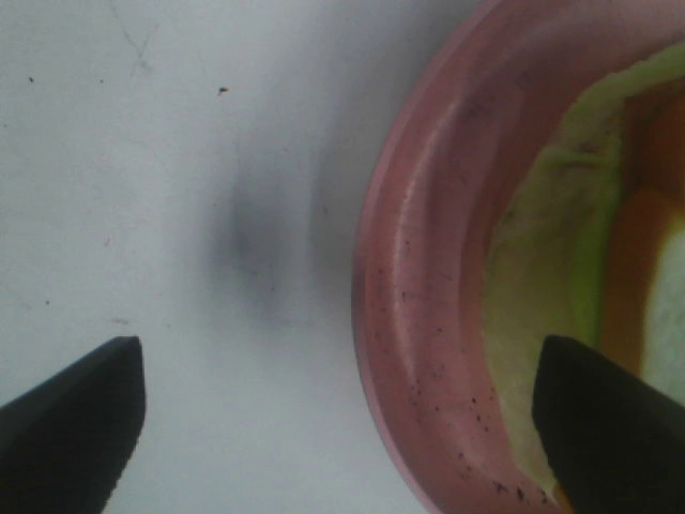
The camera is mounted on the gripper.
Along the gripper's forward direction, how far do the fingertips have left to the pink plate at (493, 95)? 6.1cm forward.
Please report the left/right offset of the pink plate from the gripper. Just about 4.6cm to the right.
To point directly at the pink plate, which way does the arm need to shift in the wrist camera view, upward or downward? In the picture, up.
